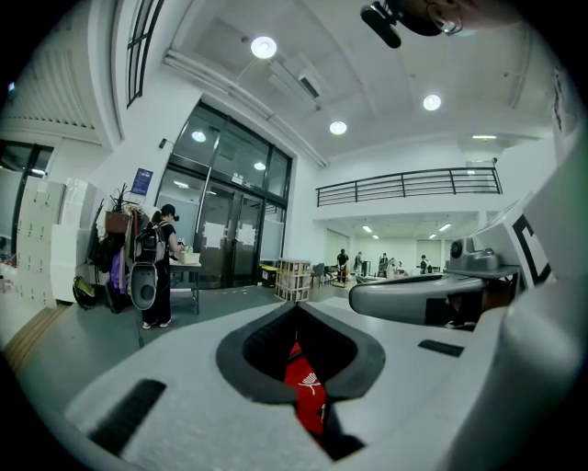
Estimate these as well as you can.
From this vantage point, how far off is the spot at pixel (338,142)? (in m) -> approximately 4.404m
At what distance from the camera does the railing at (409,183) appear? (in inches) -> approximately 132.3in
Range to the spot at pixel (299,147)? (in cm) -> approximately 452.8cm
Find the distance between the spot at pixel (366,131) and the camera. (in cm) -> approximately 367.8cm
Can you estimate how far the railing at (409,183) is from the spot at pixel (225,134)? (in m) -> approximately 5.402m
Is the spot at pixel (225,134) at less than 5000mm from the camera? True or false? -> true
